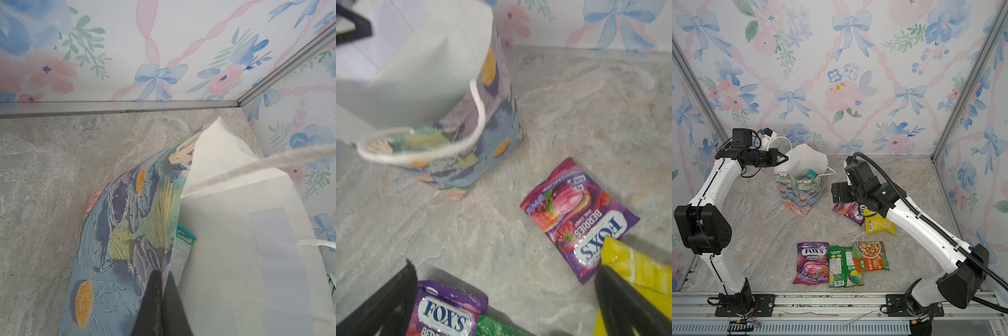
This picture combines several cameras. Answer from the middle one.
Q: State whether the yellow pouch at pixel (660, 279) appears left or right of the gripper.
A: For the yellow pouch at pixel (660, 279), it's right.
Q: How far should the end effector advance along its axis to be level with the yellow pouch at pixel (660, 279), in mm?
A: 101 mm or so.
